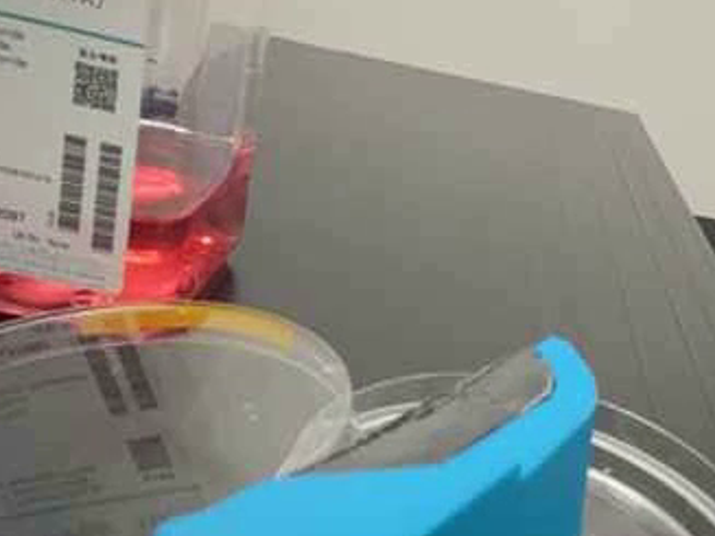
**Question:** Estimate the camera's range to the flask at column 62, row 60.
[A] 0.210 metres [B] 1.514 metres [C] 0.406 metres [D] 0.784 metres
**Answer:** [A]

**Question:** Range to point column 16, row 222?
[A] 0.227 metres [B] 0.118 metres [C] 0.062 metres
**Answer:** [A]

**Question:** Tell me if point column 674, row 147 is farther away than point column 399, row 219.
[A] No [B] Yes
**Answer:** [B]

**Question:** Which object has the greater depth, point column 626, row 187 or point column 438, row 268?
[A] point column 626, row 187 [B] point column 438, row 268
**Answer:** [A]

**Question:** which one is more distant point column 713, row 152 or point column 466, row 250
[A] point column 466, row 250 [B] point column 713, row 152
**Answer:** [B]

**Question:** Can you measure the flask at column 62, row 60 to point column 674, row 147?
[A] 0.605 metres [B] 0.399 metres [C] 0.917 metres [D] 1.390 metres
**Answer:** [C]

